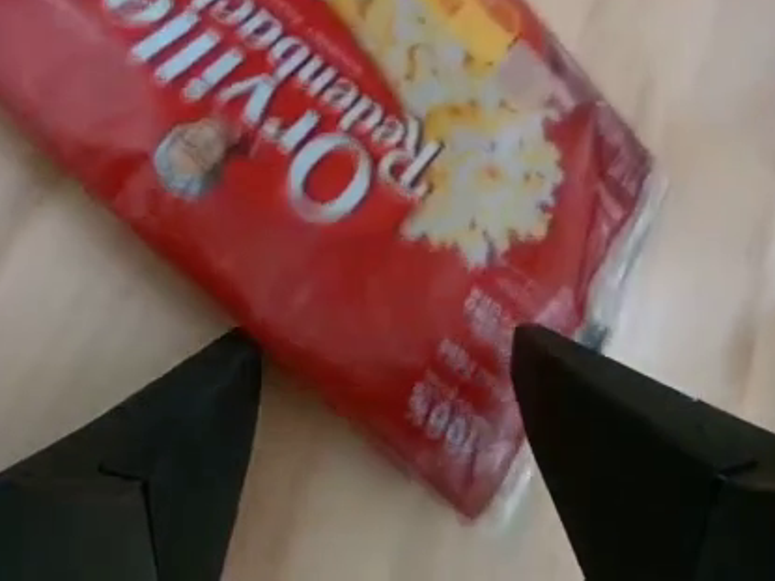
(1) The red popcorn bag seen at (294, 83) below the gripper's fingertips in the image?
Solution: No
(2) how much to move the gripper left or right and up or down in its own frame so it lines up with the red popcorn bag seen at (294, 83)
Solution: Left: 1.5 centimeters and up: 4.7 centimeters
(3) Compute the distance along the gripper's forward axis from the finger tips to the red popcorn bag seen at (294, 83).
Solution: 0.7 centimeters
